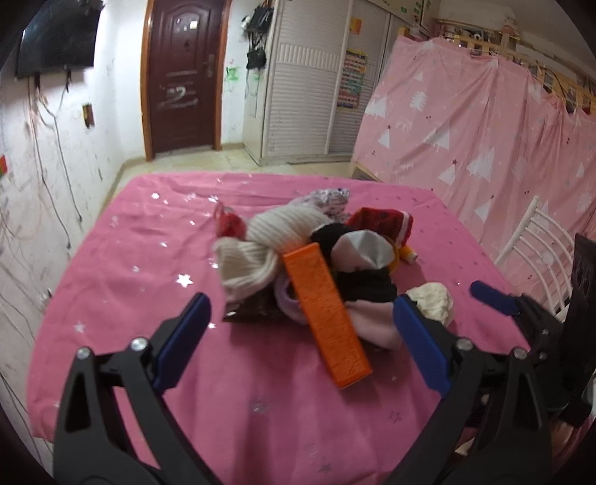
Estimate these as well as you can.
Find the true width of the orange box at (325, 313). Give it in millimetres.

About 24 millimetres.

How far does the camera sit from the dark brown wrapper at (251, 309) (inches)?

About 6.2 inches.

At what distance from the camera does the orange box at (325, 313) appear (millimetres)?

About 129 millimetres.

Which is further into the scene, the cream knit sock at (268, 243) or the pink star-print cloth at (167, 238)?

The pink star-print cloth.

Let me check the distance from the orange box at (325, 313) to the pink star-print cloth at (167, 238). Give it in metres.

About 0.189 metres.

